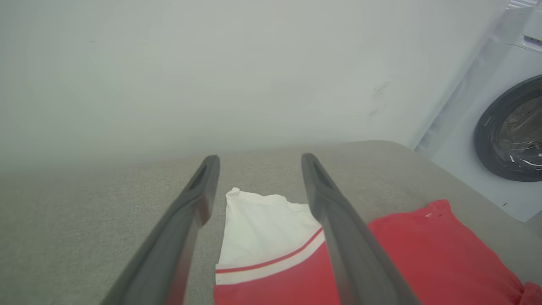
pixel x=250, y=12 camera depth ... 0.46 m.
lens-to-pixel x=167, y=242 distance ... 0.06 m.
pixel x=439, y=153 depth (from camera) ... 1.09 m.
